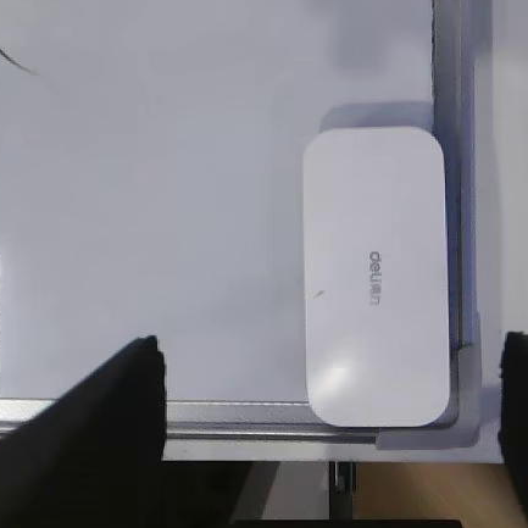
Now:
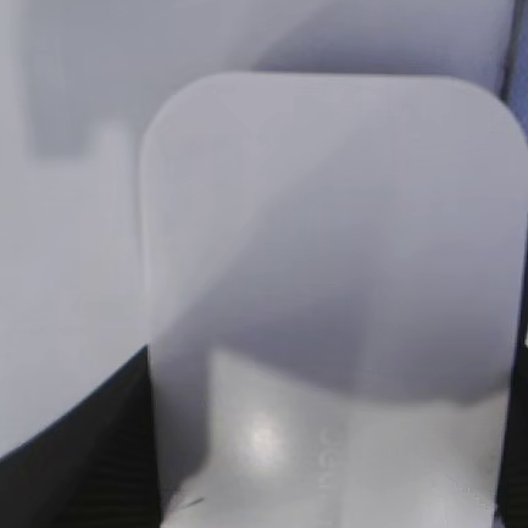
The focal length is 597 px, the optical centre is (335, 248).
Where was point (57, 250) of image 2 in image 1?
[235, 226]
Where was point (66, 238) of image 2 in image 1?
[240, 219]
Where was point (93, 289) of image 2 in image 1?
[250, 245]
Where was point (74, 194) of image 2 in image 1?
[245, 198]
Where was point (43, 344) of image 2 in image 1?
[225, 276]
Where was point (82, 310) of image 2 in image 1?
[244, 257]
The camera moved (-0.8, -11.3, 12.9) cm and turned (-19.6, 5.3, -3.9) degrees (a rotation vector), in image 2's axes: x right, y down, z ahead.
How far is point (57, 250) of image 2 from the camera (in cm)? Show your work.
Same point in image 1: (235, 226)
Lens distortion: small
Corrected for the turn = (235, 226) rotated by (19.6, -5.3, 3.9) degrees = (176, -2)
Parallax in y = -2 - 250 = -252 px
Pixels from centre = -2 - 248 = -250 px
Depth = (focal length * move down - pixels from centre * move ahead) / parallax = (597 * (-11.3) - (-250) * 12.9) / (-252) = (-6746.1 - (-3225)) / (-252) = -3521.1 / (-252) = 14.0 cm
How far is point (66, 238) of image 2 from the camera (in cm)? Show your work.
Same point in image 1: (240, 219)
Lens distortion: small
Corrected for the turn = (240, 219) rotated by (19.6, -5.3, 3.9) degrees = (181, -10)
Parallax in y = -10 - 238 = -248 px
Pixels from centre = -10 - 248 = -258 px
Depth = (focal length * move down - pixels from centre * move ahead) / parallax = (597 * (-11.3) - (-258) * 12.9) / (-248) = (-6746.1 - (-3328.2)) / (-248) = -3417.9 / (-248) = 13.8 cm
